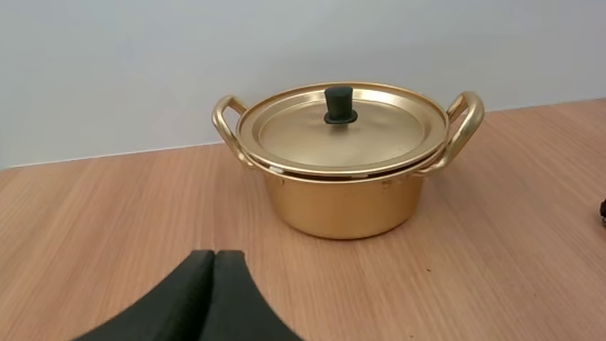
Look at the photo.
how big is the gold lid lengthwise
0.163 m
Checking: how far is the black knob at (339,97) from the pot at (344,156)?
0.053 m
